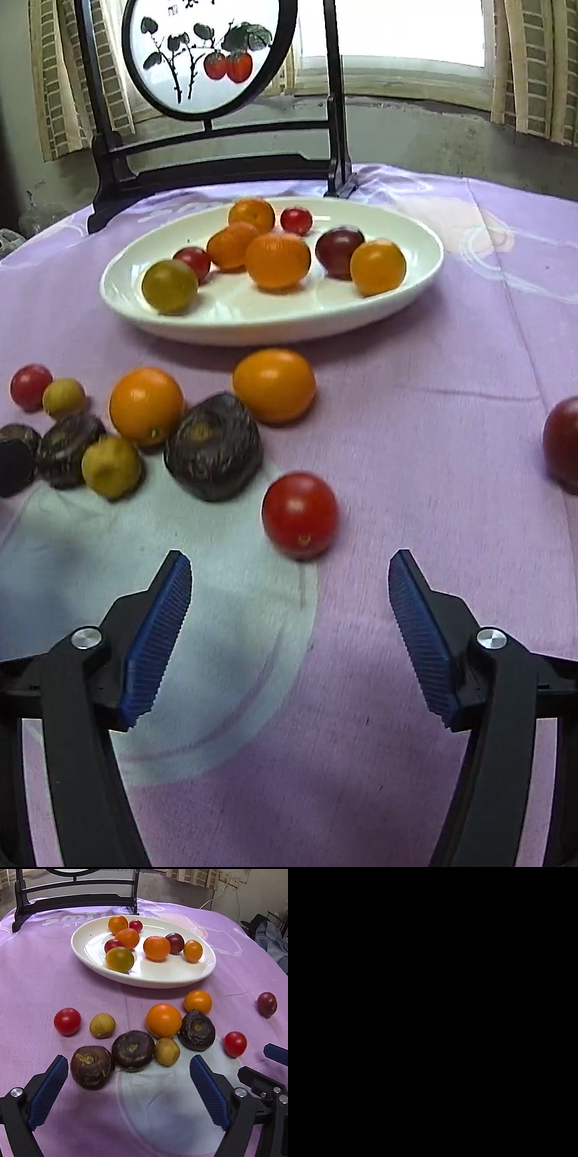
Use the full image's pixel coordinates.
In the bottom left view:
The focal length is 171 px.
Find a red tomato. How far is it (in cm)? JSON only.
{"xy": [67, 1021], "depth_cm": 17.0}
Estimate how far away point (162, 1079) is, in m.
0.159
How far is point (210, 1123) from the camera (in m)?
0.128
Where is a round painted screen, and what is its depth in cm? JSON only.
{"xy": [75, 905], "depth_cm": 40.8}
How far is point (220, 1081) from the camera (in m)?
0.079
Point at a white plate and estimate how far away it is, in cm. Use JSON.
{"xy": [175, 974], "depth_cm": 26.1}
